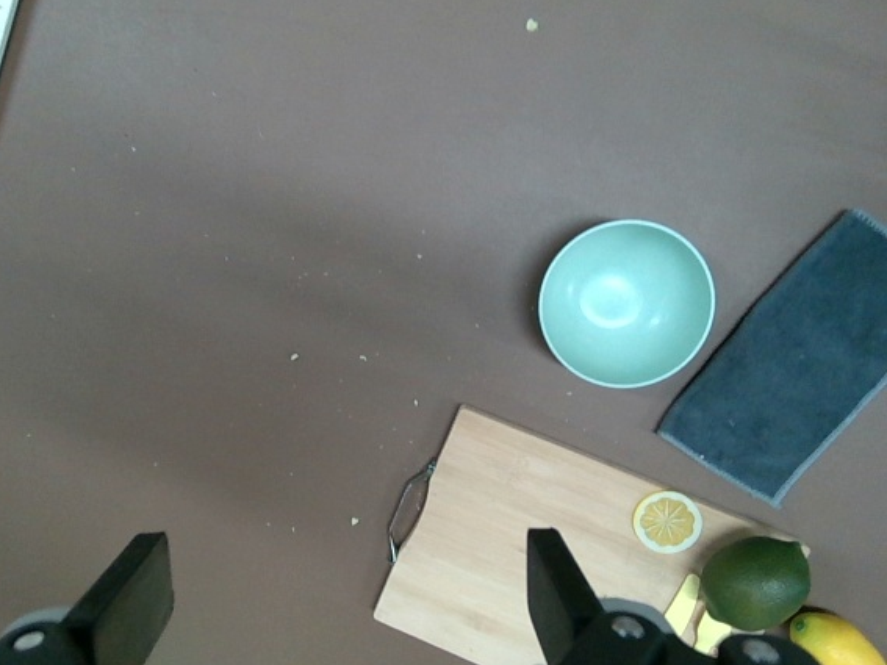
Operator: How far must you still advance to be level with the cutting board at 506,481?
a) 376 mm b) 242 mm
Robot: a) 376 mm
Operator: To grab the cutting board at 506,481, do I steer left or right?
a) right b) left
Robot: a) right
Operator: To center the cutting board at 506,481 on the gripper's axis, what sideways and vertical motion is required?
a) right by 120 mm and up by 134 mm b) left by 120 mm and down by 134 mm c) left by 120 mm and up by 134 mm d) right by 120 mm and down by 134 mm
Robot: d) right by 120 mm and down by 134 mm
